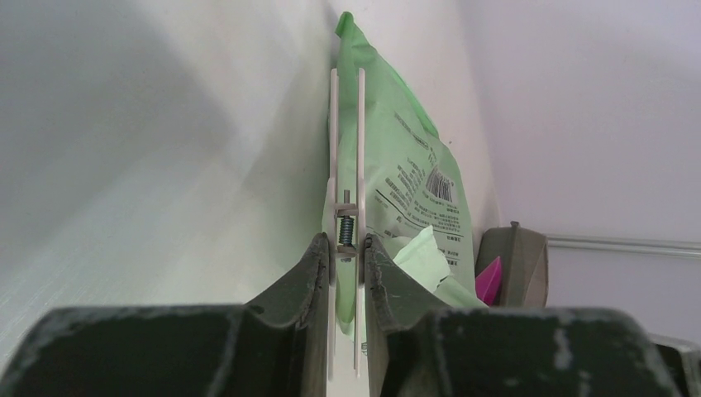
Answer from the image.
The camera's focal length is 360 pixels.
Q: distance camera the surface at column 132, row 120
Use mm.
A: Approximately 139 millimetres
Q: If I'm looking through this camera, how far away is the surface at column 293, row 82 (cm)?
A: Approximately 21.9 centimetres
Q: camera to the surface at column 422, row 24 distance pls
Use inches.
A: Approximately 15.9 inches
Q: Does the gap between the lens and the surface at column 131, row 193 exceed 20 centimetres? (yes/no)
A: No
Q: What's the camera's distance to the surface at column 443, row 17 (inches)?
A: Approximately 18.6 inches
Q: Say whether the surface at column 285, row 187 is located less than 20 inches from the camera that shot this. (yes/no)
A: Yes
